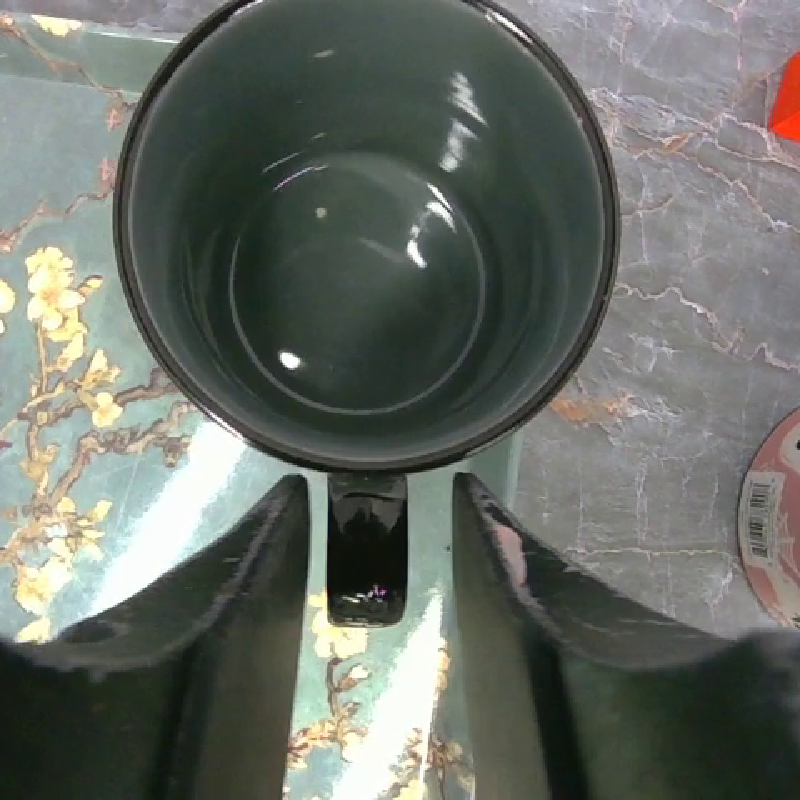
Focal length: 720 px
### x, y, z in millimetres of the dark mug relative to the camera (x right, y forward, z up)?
(-5, 165, 39)

